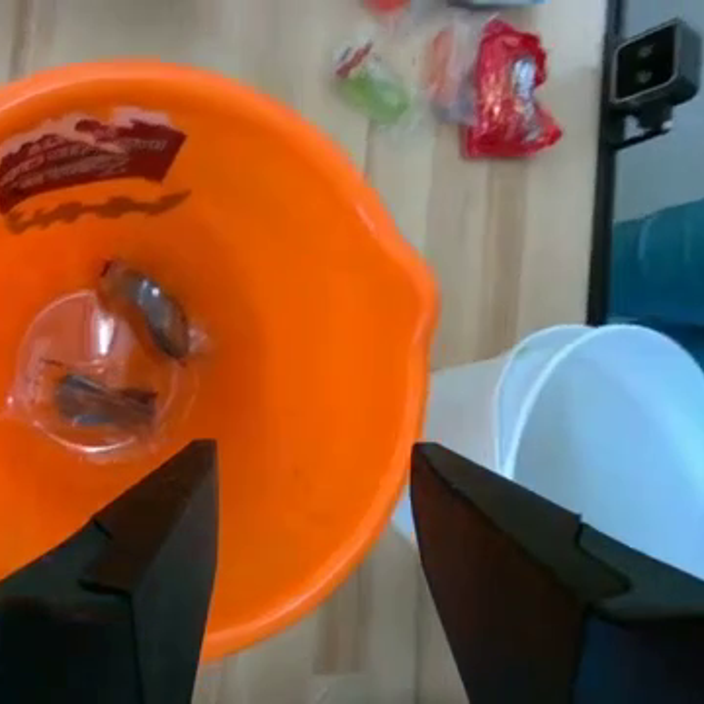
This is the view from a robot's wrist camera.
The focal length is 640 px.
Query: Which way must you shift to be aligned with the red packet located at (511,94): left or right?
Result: right
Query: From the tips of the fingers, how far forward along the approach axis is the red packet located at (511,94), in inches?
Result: 12.7
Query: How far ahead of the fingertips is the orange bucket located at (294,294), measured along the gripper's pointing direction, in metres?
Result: 0.147
